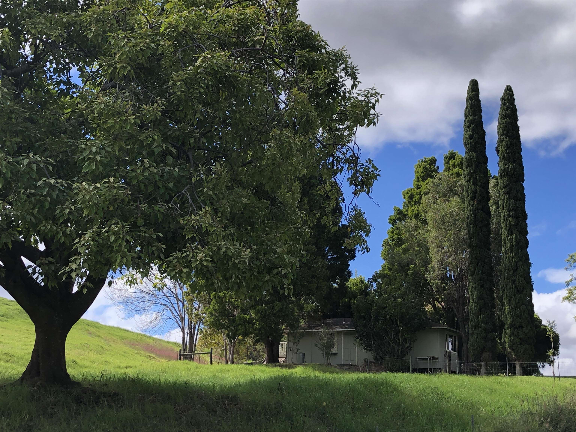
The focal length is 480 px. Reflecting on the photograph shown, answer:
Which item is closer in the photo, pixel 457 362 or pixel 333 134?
pixel 333 134

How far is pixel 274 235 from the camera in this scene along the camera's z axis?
10.5m

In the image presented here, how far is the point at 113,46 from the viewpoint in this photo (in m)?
9.04

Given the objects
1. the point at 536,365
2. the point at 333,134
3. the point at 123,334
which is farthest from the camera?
the point at 123,334

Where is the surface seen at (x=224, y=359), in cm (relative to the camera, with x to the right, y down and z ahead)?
(-600, 1360, 4509)

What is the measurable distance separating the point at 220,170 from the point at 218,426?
17.7 ft

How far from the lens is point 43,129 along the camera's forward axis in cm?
970

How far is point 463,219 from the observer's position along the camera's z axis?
1341 inches

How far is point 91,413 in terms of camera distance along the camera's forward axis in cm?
1000

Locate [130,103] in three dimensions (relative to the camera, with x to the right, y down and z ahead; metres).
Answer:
(-2.89, -2.07, 8.73)

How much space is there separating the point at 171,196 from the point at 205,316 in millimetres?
23655

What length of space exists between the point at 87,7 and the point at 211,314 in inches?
793

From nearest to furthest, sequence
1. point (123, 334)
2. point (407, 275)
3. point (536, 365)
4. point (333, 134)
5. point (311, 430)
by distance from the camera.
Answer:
1. point (311, 430)
2. point (333, 134)
3. point (536, 365)
4. point (407, 275)
5. point (123, 334)

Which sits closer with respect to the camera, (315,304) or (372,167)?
(372,167)

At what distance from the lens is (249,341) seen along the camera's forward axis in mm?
42281

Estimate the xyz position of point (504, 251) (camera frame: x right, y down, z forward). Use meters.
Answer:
(14.26, 2.32, 31.45)

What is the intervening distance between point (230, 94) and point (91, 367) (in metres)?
18.1

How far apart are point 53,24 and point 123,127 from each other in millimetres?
3495

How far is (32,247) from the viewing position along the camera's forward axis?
11734mm

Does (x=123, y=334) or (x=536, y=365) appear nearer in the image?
(x=536, y=365)

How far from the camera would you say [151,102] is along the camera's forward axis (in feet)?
32.1

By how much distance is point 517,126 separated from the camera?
110 ft

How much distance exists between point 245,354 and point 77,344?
59.1ft
